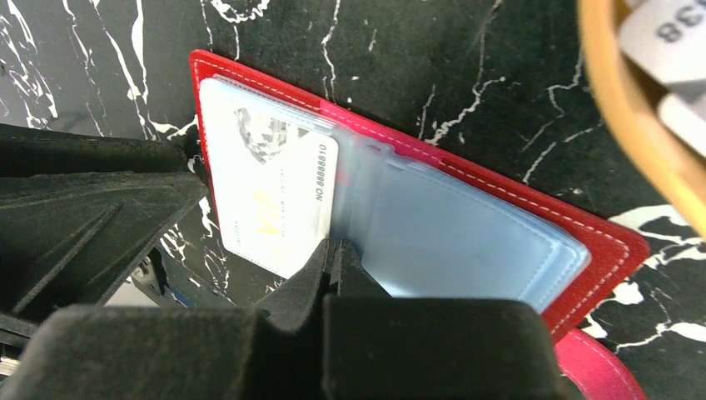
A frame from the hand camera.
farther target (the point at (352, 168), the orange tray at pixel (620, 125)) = point at (352, 168)
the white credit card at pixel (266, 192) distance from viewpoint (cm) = 15
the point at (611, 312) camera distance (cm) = 11
